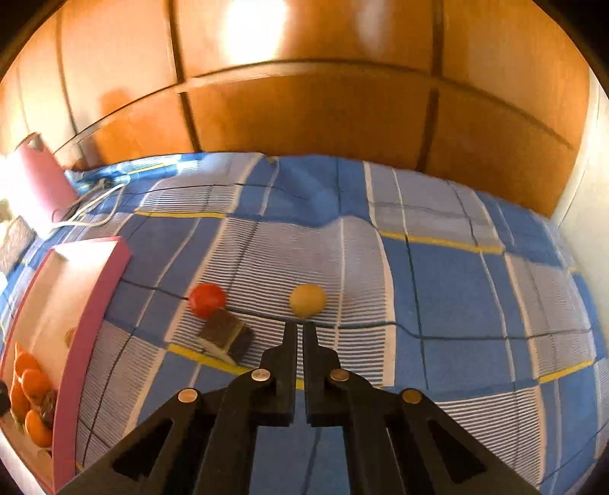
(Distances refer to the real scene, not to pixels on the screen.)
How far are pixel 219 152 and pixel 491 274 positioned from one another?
0.439m

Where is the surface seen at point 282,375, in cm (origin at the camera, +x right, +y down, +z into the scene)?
(-0.6, 3.8, 7.6)

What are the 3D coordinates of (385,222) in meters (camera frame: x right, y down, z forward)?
(0.093, -0.047, 0.238)

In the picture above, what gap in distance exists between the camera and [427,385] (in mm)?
131

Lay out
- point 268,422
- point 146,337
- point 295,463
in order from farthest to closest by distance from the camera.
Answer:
1. point 146,337
2. point 295,463
3. point 268,422

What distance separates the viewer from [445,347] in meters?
0.149

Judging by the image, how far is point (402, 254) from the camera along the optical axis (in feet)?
0.691

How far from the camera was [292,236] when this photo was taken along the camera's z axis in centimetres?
23.2

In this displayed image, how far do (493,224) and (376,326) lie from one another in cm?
23.8

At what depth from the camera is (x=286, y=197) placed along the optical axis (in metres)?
0.265

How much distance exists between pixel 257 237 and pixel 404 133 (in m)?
0.268

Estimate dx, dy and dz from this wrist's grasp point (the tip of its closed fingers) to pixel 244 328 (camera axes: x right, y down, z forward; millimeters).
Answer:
(-36, 4, 14)

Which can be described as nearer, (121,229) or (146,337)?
(146,337)

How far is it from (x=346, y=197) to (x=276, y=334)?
0.534 ft

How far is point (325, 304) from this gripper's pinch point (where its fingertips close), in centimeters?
5.1

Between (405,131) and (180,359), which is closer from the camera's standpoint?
(180,359)

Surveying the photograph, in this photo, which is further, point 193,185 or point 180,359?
point 193,185

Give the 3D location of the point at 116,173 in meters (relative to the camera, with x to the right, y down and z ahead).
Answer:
(-0.416, -0.210, 0.381)

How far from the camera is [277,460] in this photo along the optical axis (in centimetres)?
10.7

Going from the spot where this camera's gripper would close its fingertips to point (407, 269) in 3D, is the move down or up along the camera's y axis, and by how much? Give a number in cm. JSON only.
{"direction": "up", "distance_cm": 3.4}

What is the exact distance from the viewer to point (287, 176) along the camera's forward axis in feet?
0.947

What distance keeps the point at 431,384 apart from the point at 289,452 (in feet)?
0.350

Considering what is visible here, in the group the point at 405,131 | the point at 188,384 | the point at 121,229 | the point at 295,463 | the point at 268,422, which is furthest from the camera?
the point at 405,131

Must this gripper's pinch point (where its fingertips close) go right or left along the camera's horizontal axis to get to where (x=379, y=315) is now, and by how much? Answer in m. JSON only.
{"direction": "right", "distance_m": 0.055}

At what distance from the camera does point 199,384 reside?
0.465ft

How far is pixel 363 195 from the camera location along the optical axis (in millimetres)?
262

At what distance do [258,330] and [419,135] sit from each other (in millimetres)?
344
